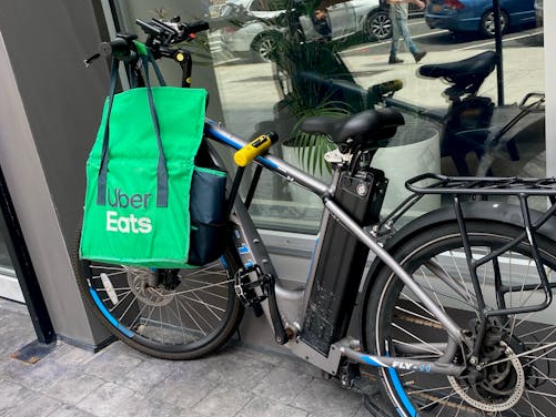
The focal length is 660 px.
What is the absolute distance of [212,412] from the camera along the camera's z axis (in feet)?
8.92

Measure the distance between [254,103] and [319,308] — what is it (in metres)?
1.16

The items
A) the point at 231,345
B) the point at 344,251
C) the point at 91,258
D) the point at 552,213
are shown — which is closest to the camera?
the point at 552,213

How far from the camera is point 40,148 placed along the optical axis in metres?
2.99

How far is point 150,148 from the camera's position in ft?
8.26

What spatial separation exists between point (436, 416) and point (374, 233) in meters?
0.80

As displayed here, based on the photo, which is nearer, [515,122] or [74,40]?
[515,122]

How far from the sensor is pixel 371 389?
244cm

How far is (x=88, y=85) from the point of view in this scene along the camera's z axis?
311 cm

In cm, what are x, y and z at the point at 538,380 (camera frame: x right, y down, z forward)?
(81, 54, 201)

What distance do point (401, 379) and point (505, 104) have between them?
106 cm

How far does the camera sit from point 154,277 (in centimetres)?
300

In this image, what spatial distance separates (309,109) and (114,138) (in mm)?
865

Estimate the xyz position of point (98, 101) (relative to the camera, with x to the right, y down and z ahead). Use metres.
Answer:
(-0.84, -0.50, 3.15)

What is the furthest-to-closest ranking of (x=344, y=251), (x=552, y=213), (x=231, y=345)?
(x=231, y=345)
(x=344, y=251)
(x=552, y=213)

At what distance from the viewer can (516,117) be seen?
2373 millimetres

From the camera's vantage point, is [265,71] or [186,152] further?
[265,71]

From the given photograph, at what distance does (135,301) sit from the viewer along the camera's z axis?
3.38m

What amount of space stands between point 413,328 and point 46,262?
1873 millimetres

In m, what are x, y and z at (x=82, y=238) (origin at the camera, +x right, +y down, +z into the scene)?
(-0.79, 0.12, 2.68)

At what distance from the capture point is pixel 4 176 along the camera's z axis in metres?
3.21

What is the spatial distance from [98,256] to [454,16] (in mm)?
1643

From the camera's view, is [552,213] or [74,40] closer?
[552,213]
